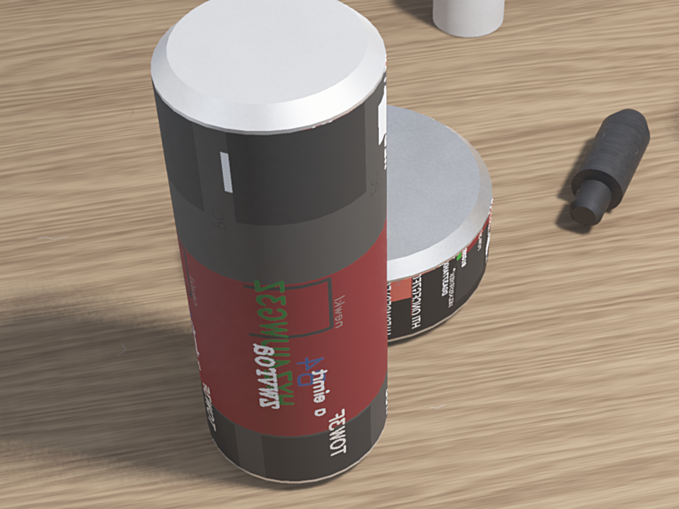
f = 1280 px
Which sits closer to the camera, the can at (281, 226) or point (364, 398), in this frame?
[A] the can at (281, 226)
[B] point (364, 398)
=> A
Please tell me the depth of the plug at (609, 166) as seen from the camera.
[A] 90.9 cm
[B] 132.4 cm
[C] 62.4 cm
[D] 42.8 cm
=> D
Would you say point (573, 25) lies more than 100 cm from where the camera is?
[A] No
[B] Yes
=> A
Give the 3D distance separating the plug at (609, 166) and the can at (281, 226).
[A] 11.5 cm
[B] 7.5 cm
[C] 17.6 cm
=> C
When you look at this picture and think about how far things are from the camera, which would you say is nearer, point (513, 393) or point (168, 211)?
[A] point (168, 211)
[B] point (513, 393)
=> B
Estimate how far from the lens point (503, 265) is.
[A] 112.3 cm
[B] 68.8 cm
[C] 42.1 cm
=> C
